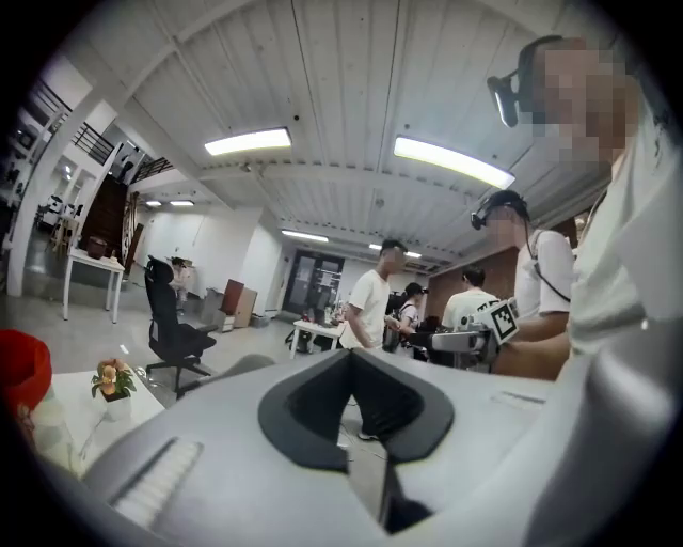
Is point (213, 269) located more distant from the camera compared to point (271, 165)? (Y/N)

Y

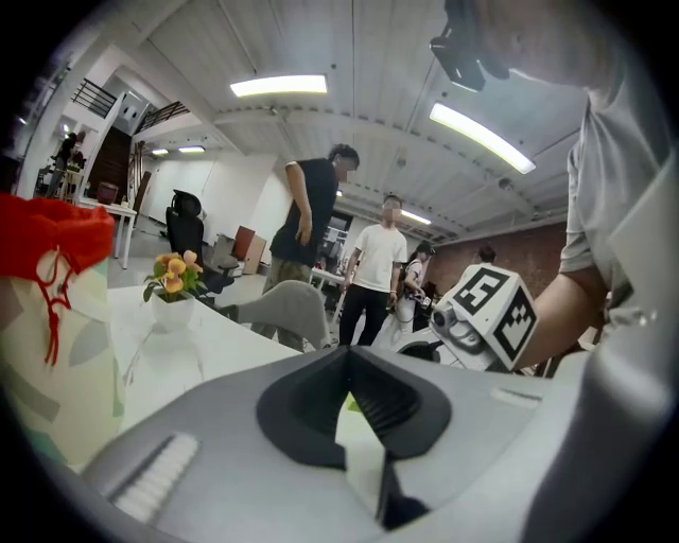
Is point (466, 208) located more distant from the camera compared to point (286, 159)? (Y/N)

N

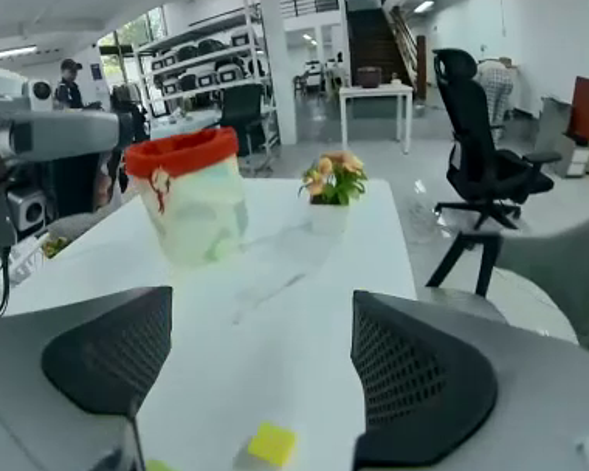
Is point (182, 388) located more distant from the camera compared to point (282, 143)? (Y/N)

N

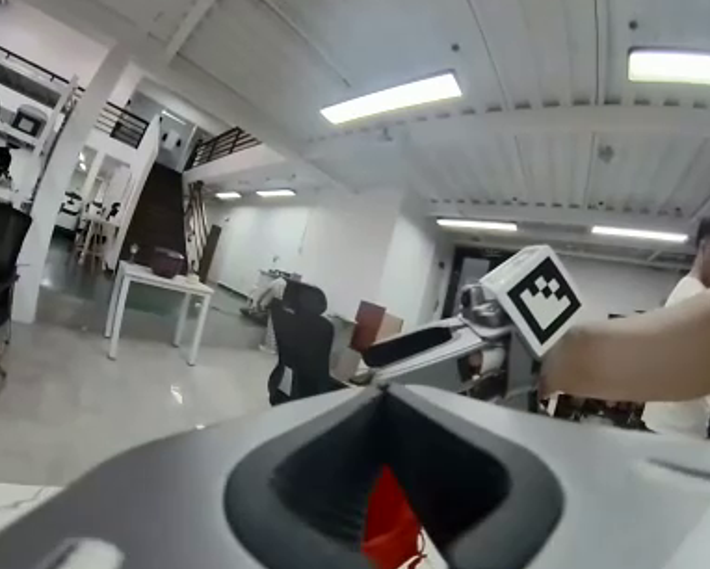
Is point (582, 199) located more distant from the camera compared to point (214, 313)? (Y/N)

N

